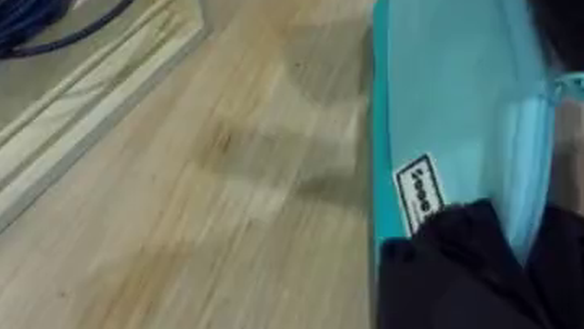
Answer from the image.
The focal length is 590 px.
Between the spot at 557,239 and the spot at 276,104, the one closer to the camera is the spot at 557,239.
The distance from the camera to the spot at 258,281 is 26.2cm.
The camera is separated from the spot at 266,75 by 33.6cm.
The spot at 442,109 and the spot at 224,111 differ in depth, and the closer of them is the spot at 442,109.
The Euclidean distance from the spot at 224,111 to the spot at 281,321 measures 12.2cm.
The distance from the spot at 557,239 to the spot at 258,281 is 13.9cm.
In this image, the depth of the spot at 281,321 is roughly 25.0cm.
